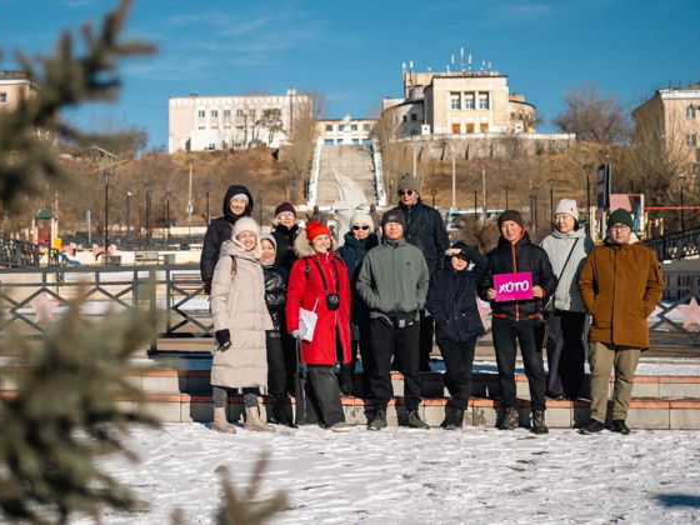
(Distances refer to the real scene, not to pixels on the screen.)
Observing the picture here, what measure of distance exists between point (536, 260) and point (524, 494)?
9.29 ft

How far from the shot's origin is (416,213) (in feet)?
30.1

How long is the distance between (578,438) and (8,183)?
676cm

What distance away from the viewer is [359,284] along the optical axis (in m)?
8.33

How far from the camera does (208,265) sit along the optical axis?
29.1ft

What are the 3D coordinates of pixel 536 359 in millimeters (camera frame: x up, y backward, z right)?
(-810, -8121, 1563)

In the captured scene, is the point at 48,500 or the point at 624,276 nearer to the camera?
the point at 48,500

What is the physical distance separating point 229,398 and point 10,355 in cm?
713

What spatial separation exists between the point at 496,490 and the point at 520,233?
2943 millimetres

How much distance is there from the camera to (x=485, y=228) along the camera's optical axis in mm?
37436

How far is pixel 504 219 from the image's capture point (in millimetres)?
8382

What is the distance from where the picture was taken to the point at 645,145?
159 feet

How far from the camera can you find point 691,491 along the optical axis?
5.85 metres

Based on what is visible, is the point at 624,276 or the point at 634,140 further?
the point at 634,140

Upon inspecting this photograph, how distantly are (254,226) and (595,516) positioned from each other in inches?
151

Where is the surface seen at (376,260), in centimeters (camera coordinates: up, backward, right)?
(2, -829, 23)

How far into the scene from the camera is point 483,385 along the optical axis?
29.9ft

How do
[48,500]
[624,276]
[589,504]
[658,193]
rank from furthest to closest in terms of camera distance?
[658,193] → [624,276] → [589,504] → [48,500]

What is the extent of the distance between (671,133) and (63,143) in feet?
169

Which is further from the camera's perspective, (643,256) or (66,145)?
(643,256)

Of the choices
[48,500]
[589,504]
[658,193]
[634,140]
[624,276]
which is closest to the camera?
[48,500]

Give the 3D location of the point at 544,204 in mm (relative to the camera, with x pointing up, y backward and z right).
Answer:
(3832, -64028, 12815)

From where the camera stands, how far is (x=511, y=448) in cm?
743
